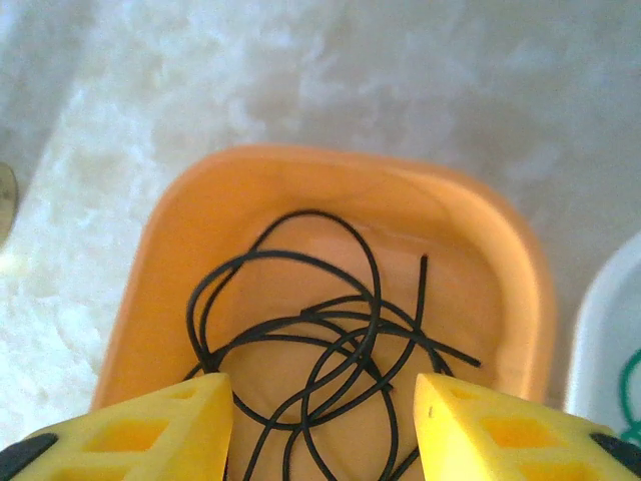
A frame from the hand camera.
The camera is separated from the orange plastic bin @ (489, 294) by 17.5 cm.
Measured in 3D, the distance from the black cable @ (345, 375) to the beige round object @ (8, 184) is 30.3 cm.
